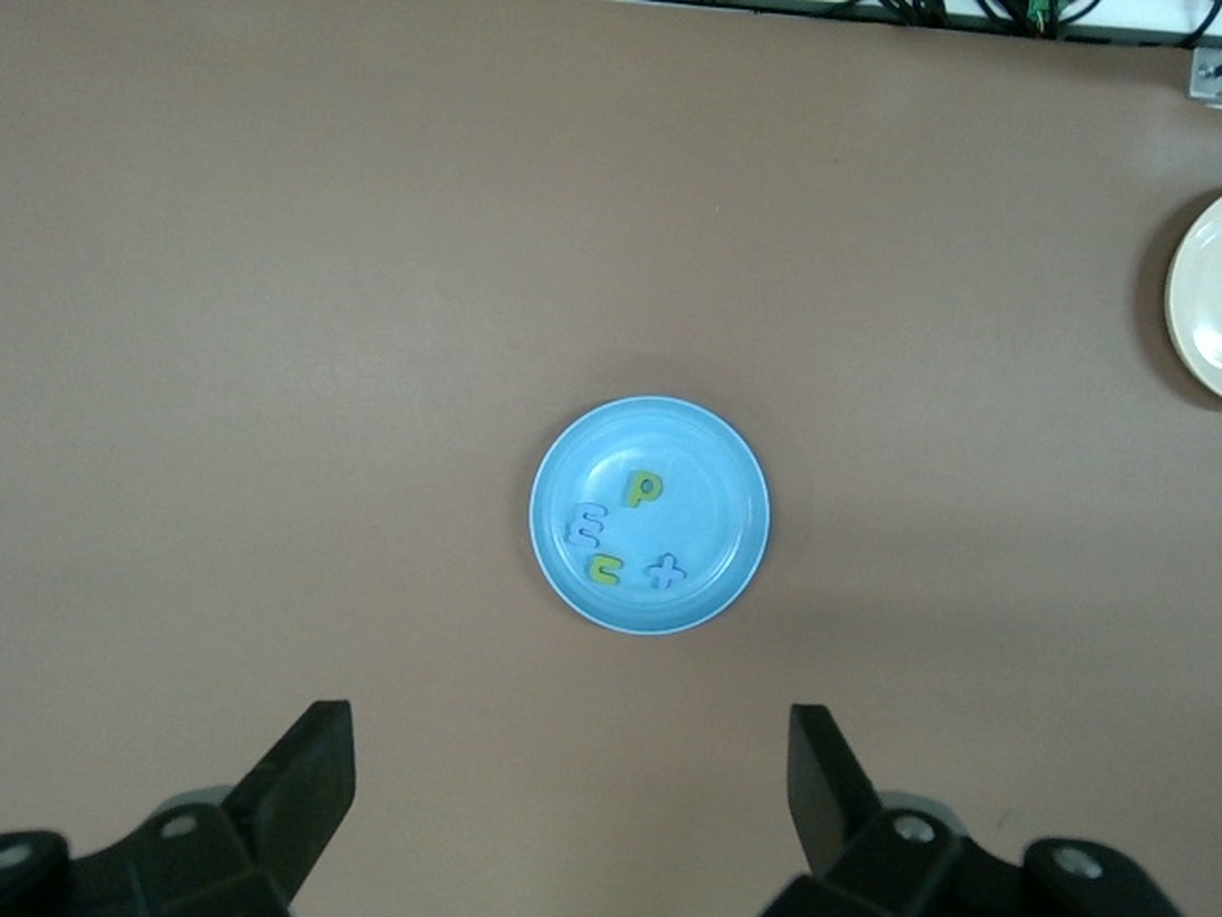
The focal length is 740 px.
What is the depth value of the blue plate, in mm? 636 millimetres
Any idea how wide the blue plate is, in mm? 198 millimetres
